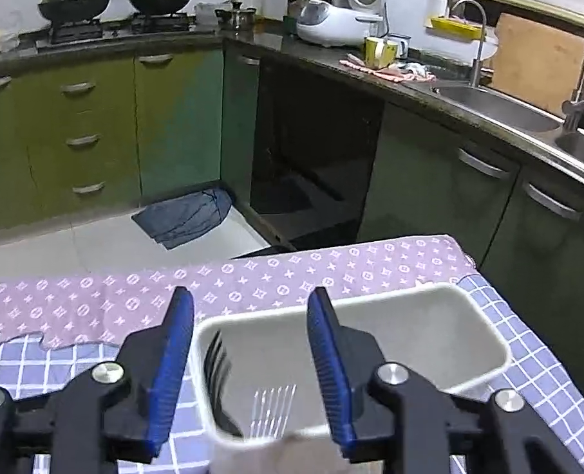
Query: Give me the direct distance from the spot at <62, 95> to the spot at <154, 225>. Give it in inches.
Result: 27.5
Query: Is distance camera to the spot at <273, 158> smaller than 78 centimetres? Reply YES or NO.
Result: NO
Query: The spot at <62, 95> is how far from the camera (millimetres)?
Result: 1241
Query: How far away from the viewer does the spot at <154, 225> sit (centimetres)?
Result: 168.6
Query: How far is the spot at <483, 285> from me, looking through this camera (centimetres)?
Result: 45.6
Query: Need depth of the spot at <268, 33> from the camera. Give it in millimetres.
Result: 1629
